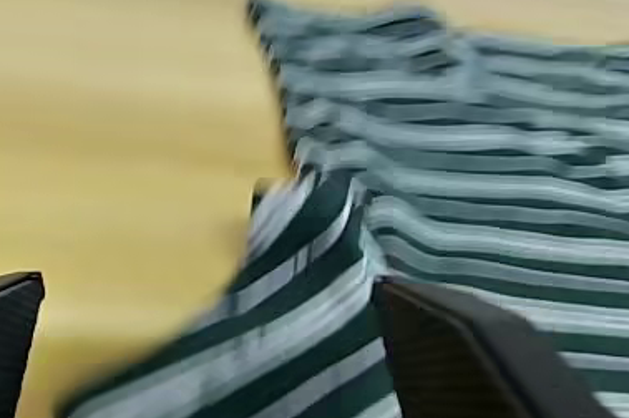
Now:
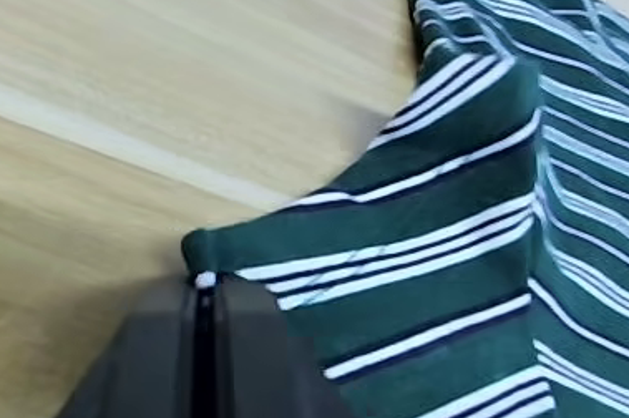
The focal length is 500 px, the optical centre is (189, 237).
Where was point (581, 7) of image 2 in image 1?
[443, 56]
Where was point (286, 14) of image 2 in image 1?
[161, 163]
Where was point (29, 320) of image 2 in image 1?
out of view
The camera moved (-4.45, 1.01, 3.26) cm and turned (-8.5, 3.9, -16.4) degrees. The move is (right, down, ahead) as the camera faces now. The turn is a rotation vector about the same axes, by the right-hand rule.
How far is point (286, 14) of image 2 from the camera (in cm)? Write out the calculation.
In image 1: (161, 163)
Lens distortion: small
With the camera's turn undone = (161, 163) rotated by (8.5, -3.9, 16.4) degrees = (159, 75)
Shift in x = 159 - 286 = -127 px
Pixels from centre = 159 - 189 = -30 px
Depth = (focal length × move right - pixels from centre × move ahead) / shift = (500 × (-4.45) - (-30) × 3.26) / (-127) = (-2225 - (-97.8)) / (-127) = -2127.2 / (-127) = 16.7 cm
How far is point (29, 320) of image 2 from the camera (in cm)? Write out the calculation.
In image 1: out of view, so can't triangulate
Depth by eye ≈ 8.7 cm
